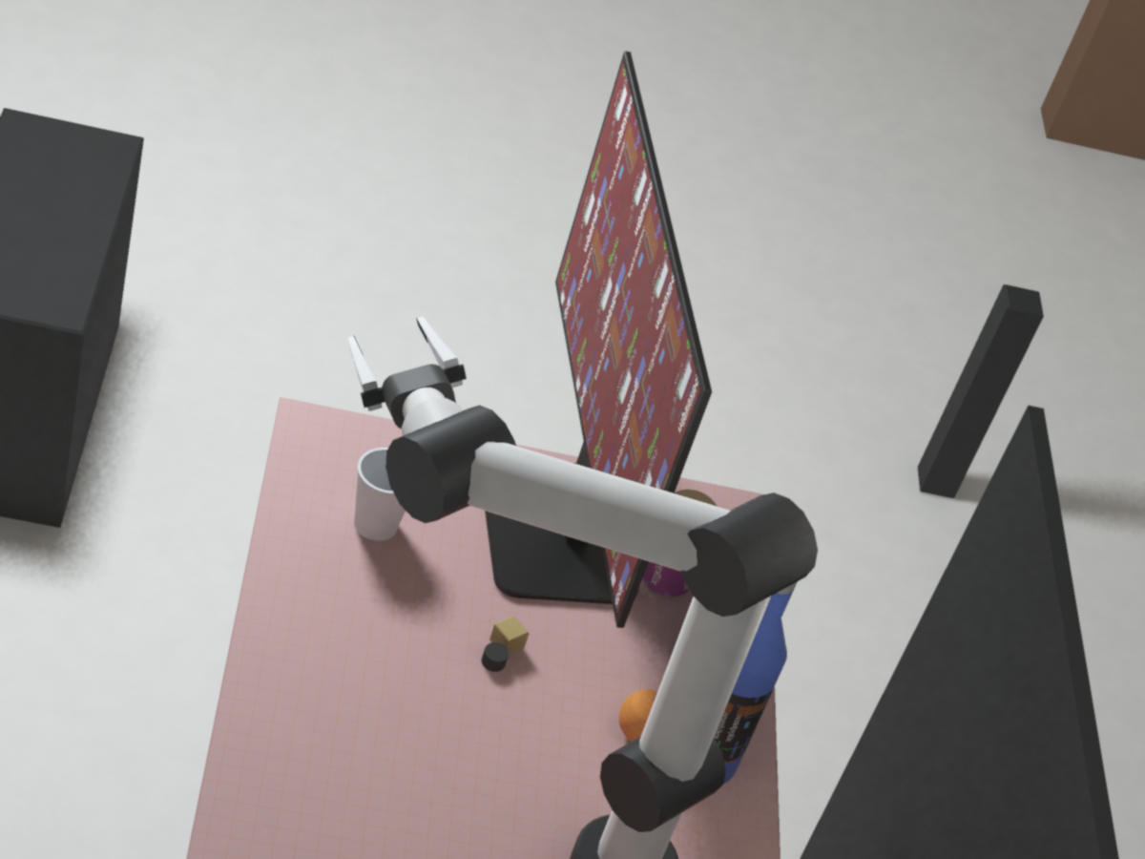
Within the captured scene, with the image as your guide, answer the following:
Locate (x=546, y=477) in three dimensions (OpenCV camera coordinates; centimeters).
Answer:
(-2.3, 4.3, 205.1)

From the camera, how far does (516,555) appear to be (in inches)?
103.49

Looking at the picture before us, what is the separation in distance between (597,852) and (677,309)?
55.4 centimetres

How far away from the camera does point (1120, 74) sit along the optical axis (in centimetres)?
513.4

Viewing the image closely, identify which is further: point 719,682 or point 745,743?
point 745,743

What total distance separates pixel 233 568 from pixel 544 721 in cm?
136.5

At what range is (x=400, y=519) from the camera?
2598mm

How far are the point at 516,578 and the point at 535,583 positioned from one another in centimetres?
2.2

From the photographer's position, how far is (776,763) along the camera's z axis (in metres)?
2.508

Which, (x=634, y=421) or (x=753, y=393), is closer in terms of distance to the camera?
(x=634, y=421)

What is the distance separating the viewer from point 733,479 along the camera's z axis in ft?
13.682

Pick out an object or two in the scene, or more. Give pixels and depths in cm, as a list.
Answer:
- cube (510, 635): 251.3 cm
- cup (375, 498): 255.3 cm

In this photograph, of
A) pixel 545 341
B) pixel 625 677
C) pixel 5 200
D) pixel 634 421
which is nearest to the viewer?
pixel 634 421

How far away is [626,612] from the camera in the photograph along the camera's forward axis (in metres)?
2.376

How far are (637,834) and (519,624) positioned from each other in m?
0.352

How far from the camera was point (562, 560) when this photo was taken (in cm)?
264.0

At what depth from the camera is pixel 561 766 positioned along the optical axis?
7.984 ft

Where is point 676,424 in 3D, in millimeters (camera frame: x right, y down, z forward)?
(102, -5, 2241)
